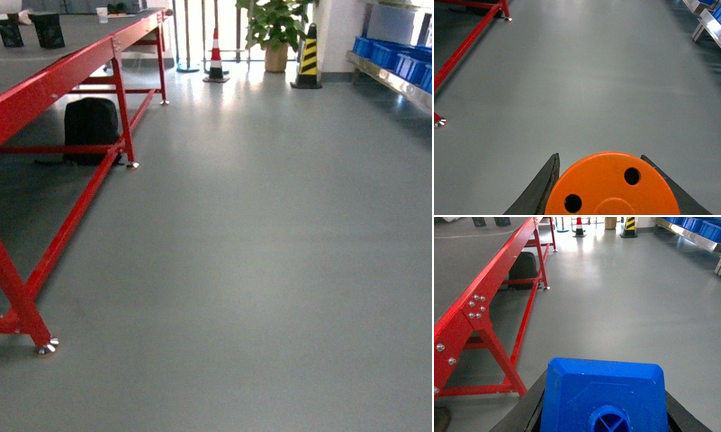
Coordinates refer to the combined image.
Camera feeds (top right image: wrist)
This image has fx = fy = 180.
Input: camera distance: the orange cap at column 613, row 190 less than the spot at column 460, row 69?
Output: Yes.
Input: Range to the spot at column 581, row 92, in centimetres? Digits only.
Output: 142.5
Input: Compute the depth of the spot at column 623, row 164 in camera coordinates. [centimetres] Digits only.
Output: 6.5
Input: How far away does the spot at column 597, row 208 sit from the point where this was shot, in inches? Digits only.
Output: 2.4
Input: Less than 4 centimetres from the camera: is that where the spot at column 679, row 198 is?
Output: No.
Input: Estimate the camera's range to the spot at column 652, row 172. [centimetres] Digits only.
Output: 7.1
